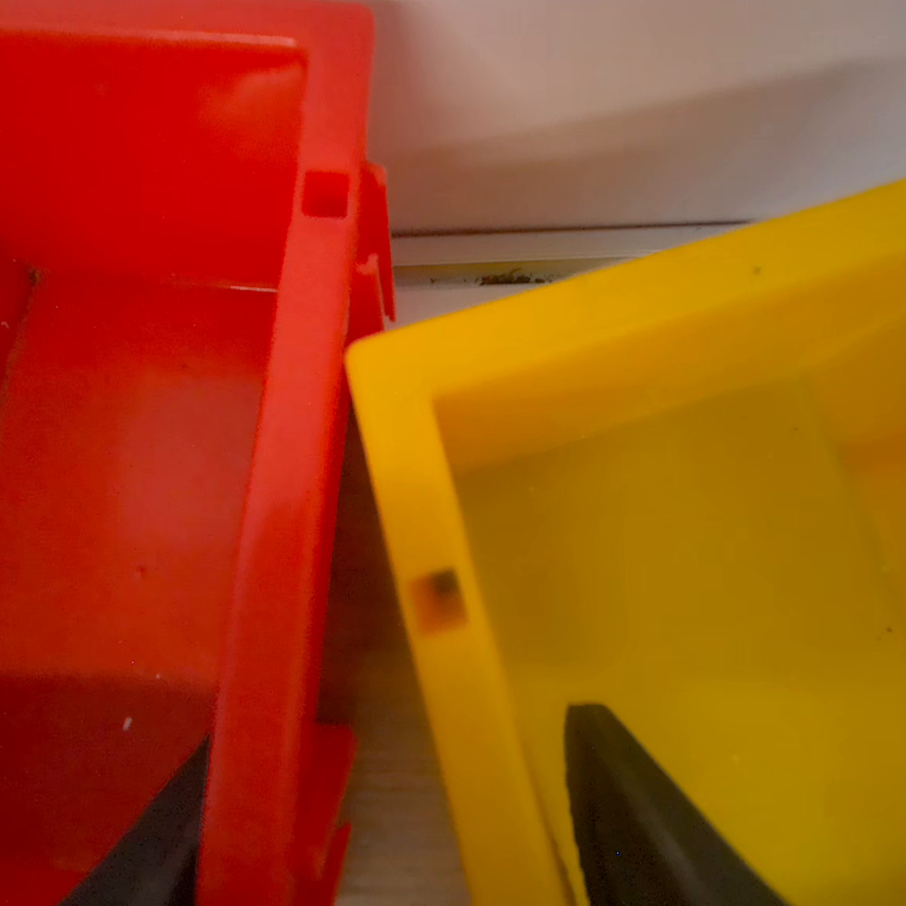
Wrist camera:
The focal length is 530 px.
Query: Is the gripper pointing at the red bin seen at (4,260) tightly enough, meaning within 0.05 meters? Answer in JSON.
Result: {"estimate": false}
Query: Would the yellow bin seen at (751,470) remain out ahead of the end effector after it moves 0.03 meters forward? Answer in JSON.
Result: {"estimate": true}
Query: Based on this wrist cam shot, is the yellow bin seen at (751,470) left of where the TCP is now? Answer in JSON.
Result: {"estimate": false}
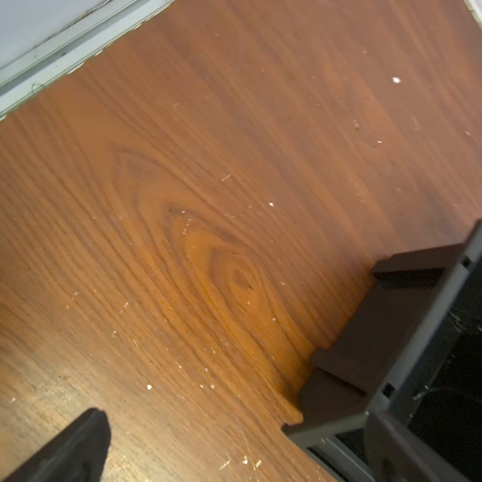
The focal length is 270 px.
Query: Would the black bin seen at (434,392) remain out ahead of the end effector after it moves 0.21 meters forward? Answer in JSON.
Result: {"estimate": false}
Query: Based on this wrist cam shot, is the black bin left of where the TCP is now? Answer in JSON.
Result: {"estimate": false}
